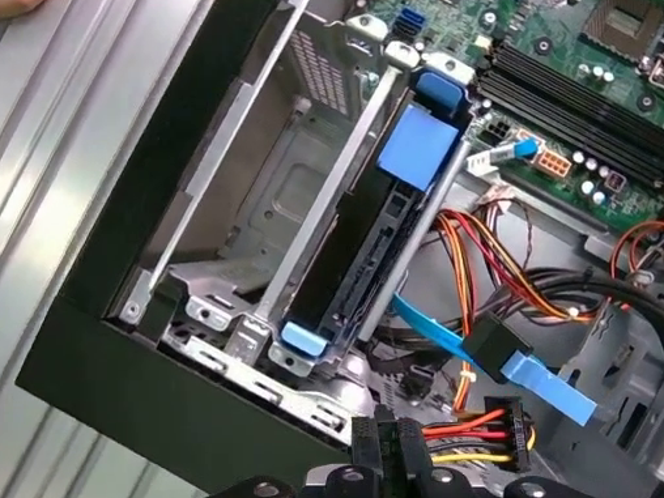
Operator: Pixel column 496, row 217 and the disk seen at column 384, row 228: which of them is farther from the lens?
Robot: pixel column 496, row 217
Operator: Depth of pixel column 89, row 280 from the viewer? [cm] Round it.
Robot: 18 cm
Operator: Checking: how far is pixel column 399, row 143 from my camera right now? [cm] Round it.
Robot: 19 cm
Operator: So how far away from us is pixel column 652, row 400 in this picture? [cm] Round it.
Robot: 32 cm
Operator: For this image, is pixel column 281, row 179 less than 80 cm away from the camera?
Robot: yes
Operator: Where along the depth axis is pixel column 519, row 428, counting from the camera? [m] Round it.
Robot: 0.17 m
